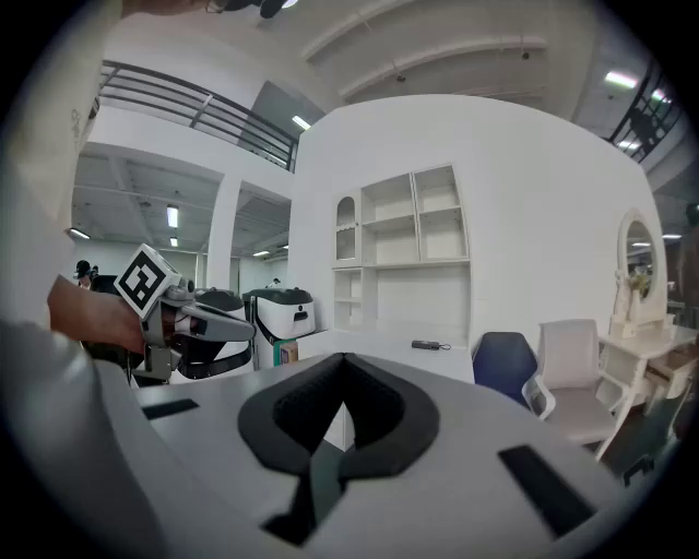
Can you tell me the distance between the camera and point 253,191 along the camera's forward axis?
1946 millimetres

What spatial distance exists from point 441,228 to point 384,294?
672mm

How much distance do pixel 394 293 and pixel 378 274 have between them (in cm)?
21.2

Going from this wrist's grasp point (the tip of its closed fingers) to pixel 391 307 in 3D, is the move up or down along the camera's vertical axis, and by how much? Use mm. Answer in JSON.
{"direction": "down", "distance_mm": 213}

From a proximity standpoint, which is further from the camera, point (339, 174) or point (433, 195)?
point (339, 174)

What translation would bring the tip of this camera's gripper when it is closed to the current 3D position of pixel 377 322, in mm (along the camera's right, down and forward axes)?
(265, 352, 1238)

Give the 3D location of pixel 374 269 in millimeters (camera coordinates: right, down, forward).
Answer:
(222, -44, 1325)

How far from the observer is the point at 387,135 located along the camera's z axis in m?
1.365

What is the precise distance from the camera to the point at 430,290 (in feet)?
3.676

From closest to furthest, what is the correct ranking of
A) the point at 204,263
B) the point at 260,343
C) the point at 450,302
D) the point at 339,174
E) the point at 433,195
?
1. the point at 450,302
2. the point at 433,195
3. the point at 260,343
4. the point at 339,174
5. the point at 204,263

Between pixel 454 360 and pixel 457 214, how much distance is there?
2.831 feet

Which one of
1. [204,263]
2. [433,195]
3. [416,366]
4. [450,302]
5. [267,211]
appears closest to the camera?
[416,366]

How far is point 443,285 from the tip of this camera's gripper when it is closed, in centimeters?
118.7

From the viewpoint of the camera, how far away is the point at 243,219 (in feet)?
10.262

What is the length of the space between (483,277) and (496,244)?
0.245 m

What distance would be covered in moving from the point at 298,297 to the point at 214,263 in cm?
100.1

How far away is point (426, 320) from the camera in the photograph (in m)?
1.122

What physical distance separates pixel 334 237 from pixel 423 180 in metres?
0.814

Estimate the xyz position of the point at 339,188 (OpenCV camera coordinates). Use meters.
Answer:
(-0.083, -0.949, 1.693)

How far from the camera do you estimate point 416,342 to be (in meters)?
0.896

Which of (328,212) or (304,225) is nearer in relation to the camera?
(328,212)

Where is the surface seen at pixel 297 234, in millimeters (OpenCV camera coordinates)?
(-642, -529, 2080)

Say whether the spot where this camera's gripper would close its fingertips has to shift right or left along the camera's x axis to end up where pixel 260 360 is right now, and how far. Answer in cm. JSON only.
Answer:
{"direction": "left", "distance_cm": 71.6}

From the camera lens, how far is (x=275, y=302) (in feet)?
4.237

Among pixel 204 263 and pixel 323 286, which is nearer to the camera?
pixel 323 286

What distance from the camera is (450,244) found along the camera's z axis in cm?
104.6

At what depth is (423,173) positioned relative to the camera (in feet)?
3.149
